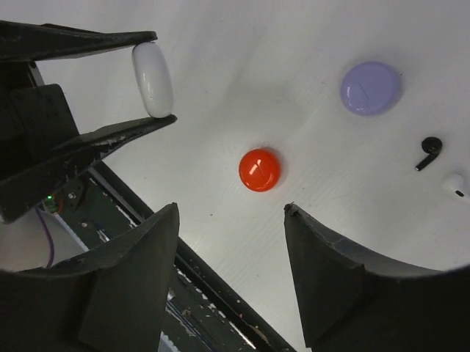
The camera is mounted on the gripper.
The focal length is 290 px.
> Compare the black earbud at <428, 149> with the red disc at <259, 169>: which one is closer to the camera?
Pretty sure it's the black earbud.
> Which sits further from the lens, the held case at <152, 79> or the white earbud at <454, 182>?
the white earbud
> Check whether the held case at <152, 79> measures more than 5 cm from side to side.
no
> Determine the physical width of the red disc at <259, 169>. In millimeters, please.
It's about 49 mm across.
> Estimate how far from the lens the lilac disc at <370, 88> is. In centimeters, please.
About 25.9 cm.
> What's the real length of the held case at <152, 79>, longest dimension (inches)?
Looks like 1.8 in.
